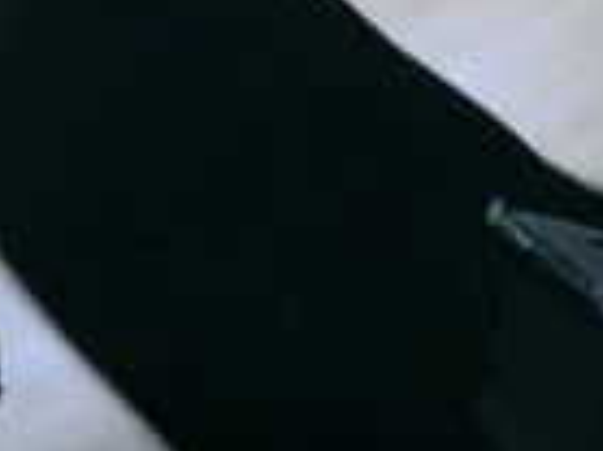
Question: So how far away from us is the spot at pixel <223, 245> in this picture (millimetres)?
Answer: approx. 146 mm

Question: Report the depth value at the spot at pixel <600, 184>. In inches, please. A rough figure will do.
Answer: approx. 6 in

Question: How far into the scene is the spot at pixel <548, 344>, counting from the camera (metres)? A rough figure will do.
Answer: approx. 0.09 m

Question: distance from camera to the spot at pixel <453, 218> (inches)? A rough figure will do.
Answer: approx. 6 in

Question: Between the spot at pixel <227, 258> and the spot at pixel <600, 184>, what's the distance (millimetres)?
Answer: approx. 62 mm

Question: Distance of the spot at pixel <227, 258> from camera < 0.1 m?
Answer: no

